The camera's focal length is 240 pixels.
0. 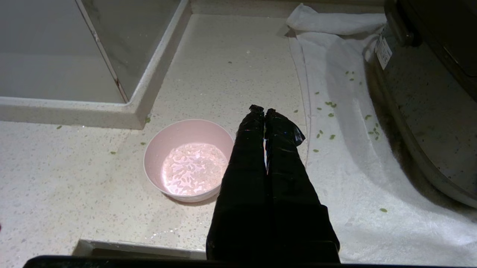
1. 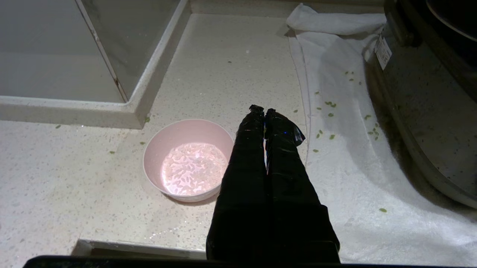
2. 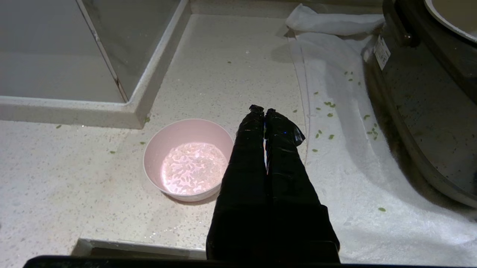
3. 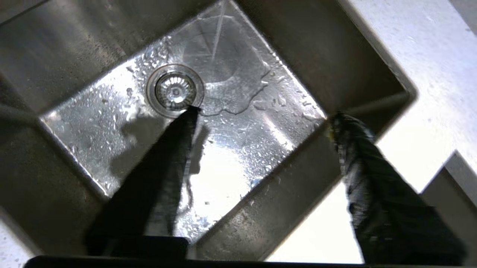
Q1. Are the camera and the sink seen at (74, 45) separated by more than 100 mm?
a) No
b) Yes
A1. b)

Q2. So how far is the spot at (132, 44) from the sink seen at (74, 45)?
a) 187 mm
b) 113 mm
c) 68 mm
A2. b)

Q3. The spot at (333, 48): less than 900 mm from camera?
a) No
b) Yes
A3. b)

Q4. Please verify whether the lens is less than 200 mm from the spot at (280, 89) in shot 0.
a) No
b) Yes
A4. a)

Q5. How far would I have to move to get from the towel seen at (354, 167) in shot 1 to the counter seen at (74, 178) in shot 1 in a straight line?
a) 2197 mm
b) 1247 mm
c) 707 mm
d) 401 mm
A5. d)

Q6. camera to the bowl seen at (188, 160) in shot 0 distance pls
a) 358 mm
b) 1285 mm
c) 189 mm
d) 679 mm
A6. a)

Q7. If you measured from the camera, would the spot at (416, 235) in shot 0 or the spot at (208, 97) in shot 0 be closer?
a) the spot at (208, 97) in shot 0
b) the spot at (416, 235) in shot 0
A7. b)

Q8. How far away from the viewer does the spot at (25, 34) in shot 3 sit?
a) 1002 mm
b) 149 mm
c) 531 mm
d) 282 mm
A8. d)

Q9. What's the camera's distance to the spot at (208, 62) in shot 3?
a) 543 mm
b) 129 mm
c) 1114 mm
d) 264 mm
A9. a)

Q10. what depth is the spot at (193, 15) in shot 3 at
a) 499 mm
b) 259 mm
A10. a)

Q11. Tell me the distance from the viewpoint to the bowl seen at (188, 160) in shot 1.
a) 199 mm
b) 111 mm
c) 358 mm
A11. c)

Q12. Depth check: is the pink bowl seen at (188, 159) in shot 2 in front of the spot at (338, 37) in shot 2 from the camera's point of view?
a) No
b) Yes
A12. b)

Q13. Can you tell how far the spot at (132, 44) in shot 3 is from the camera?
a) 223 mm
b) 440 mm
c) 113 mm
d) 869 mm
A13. b)

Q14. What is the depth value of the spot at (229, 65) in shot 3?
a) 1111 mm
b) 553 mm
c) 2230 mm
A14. b)

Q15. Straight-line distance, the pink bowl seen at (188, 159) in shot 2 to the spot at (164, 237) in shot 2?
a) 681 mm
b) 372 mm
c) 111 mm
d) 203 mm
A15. c)

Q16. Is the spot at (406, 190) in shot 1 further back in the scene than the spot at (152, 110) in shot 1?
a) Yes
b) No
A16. b)

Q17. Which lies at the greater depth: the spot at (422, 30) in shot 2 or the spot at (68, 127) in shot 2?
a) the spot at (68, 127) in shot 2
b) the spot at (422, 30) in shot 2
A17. a)

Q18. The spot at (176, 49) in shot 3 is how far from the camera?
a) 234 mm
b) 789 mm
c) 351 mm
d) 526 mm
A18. d)

